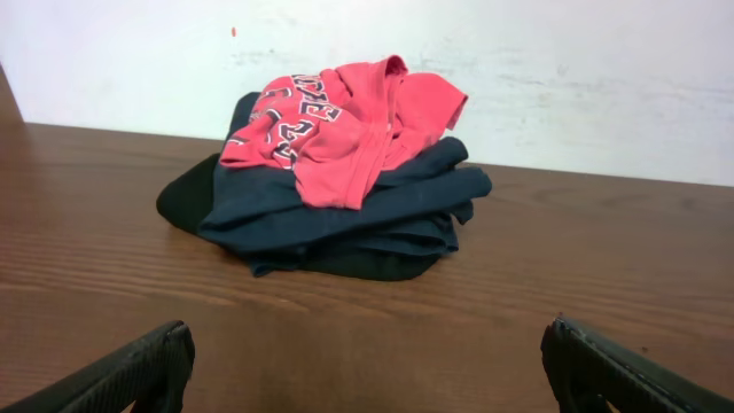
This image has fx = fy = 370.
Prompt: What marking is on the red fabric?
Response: It has white lettering with dark outlines.

Prompt: Range to the white wall at x=574, y=69? [mm] Leave out the unit.
Response: 548

Prompt: what is distance of point x=426, y=288 to the camera
[mm] Leave out the unit.
Response: 356

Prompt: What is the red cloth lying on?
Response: The red cloth is lying on top of dark navy cloth.

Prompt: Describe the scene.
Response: A pile of folded or crumpled fabric sits on a brown wooden surface, with red cloth on top of dark navy and black cloth. A white wall or panel is behind it. Two dark gripper fingers reach in from the lower left and lower right corners.

